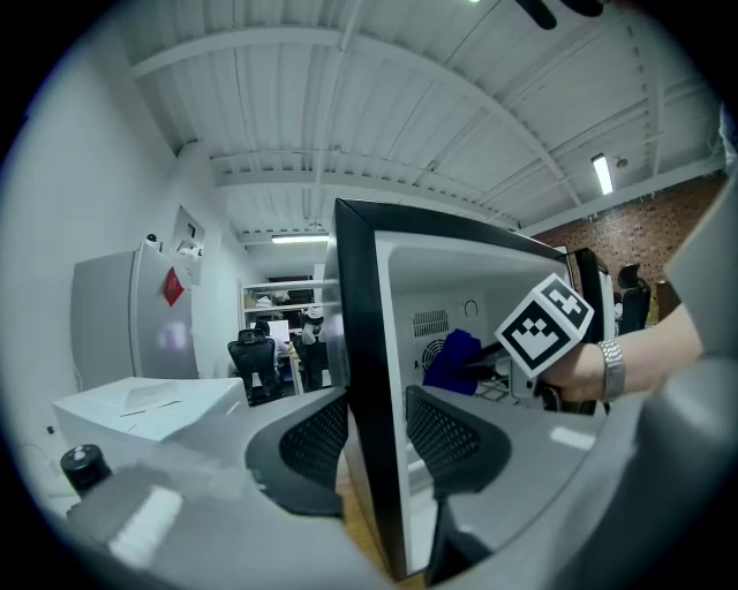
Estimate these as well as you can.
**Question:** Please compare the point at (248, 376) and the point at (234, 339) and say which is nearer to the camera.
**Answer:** The point at (248, 376)

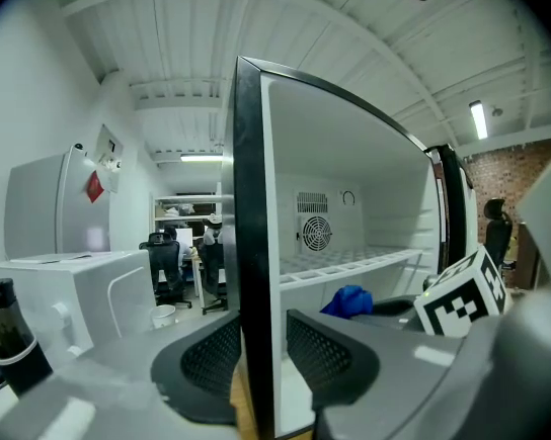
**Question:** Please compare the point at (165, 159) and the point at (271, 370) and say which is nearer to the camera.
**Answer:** The point at (271, 370)

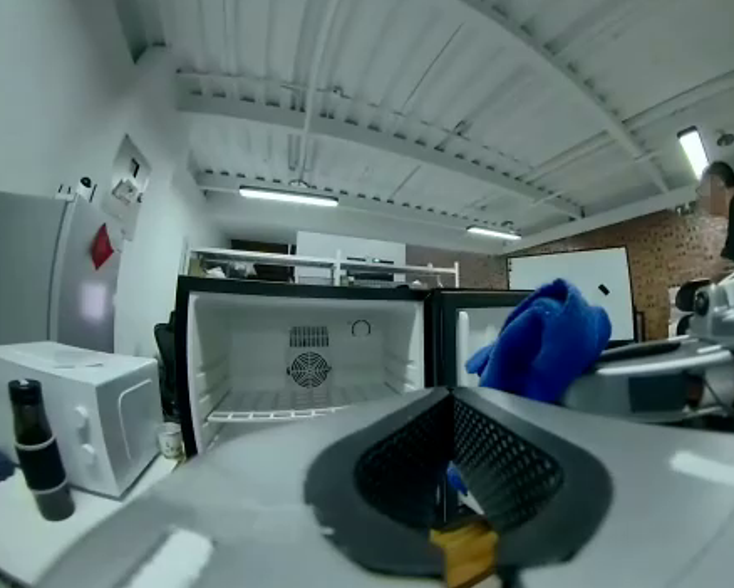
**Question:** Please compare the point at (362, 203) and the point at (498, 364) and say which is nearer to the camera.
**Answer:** The point at (498, 364)

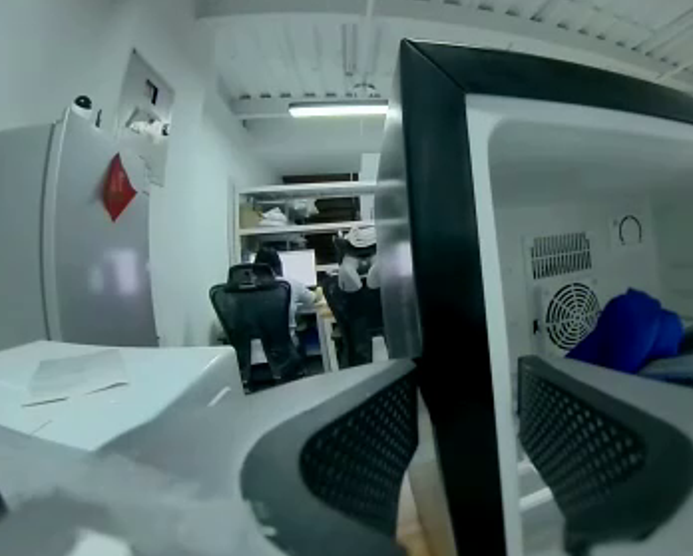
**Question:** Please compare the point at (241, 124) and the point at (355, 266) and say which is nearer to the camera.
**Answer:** The point at (355, 266)

